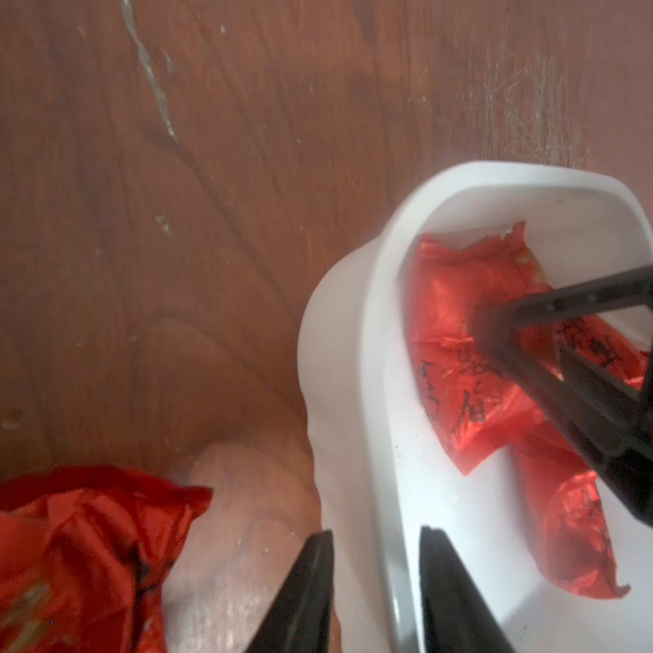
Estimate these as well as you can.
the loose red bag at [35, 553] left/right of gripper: left
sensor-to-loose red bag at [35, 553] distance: 0.077 m
